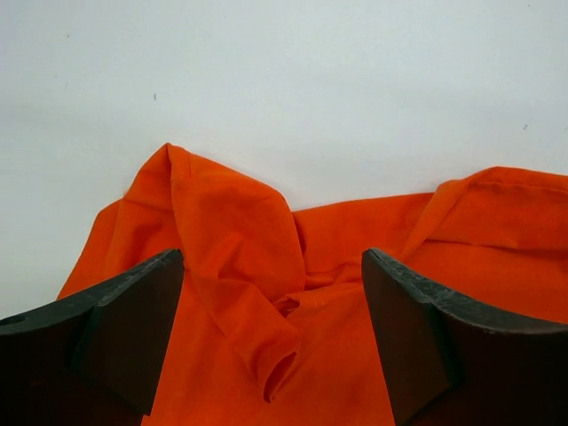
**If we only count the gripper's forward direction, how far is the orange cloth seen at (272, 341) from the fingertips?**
0.009 metres.

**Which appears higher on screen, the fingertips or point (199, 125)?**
Point (199, 125).

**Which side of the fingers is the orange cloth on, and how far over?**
Left by 0.004 metres.

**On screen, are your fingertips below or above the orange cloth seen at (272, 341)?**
Above.

